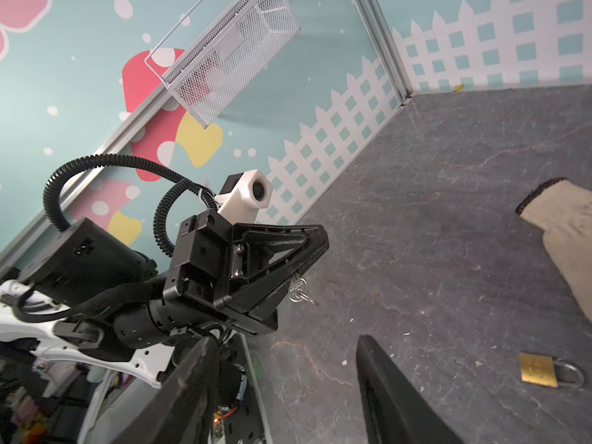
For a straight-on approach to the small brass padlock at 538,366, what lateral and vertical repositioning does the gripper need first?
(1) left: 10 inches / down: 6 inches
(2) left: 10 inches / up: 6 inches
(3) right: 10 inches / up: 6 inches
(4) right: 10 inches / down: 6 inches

(4)

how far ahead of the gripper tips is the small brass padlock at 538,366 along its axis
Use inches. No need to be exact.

3 inches

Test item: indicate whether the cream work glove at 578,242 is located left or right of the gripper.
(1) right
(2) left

(1)

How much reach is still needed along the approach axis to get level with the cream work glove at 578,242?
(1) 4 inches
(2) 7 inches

(2)

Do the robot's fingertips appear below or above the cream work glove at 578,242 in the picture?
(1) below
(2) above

(1)

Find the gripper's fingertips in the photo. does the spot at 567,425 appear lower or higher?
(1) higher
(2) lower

(2)

